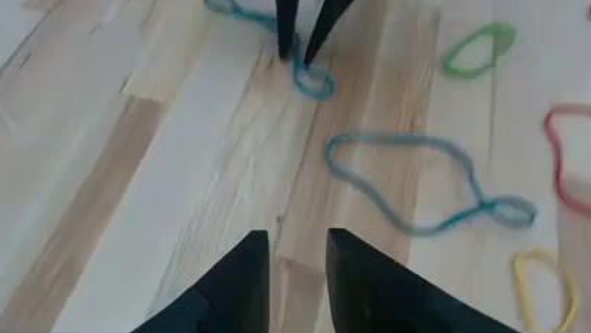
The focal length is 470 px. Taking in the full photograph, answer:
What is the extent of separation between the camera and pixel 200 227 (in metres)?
0.27

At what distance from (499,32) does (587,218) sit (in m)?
0.17

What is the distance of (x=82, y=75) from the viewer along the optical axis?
0.33 meters

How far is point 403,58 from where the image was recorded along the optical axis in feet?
1.21

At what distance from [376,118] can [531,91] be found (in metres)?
0.13

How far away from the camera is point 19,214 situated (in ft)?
0.86

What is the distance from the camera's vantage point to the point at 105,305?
0.24 metres

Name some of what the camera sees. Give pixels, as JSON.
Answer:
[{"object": "small teal band", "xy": [310, 82]}]

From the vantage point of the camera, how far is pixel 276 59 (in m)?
0.35

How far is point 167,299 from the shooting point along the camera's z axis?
0.814 ft

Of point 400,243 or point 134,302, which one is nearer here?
point 134,302

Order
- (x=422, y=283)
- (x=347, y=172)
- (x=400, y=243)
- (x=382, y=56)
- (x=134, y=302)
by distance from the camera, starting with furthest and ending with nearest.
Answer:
(x=382, y=56) > (x=347, y=172) > (x=400, y=243) > (x=134, y=302) > (x=422, y=283)

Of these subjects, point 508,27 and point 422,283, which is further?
point 508,27

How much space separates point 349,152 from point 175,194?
4.60 inches

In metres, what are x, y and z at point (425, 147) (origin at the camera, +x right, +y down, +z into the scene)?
(0.087, -0.013, 0.324)

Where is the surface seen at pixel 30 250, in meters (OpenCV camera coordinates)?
(-0.152, 0.048, 0.253)

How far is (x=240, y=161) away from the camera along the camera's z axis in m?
0.30

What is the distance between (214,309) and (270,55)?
308 mm
